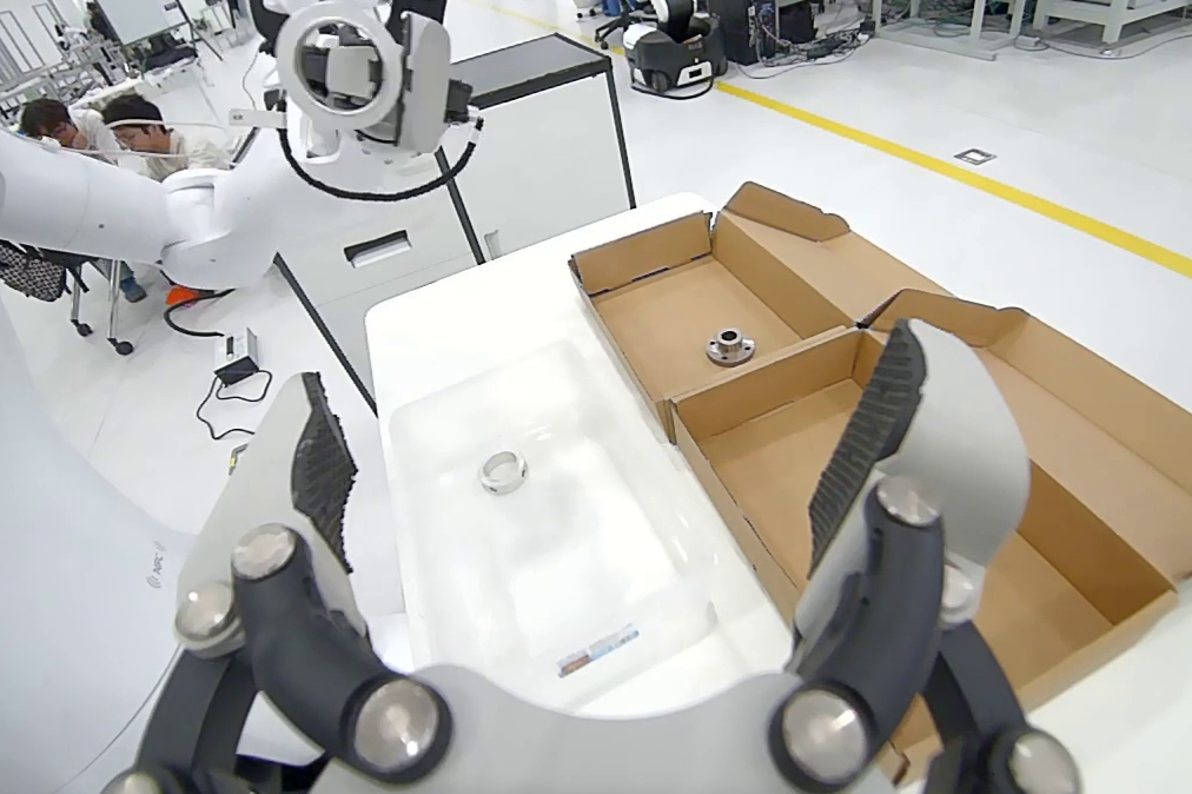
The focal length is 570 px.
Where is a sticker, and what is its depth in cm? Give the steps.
Location: (627, 635)
Opposite edges: (559, 670), (637, 630)
Size in the image = √((637 − 559)² + (670 − 630)²) = 88 px
True size ≈ 6.7 cm
Distance from the camera = focal length × true size / size in the image = 570 × 6.7 / 88 = 43.4 cm
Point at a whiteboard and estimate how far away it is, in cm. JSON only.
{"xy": [140, 4], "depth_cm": 405.7}
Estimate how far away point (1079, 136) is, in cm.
238.1
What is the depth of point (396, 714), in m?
0.057
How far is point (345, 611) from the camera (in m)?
0.076
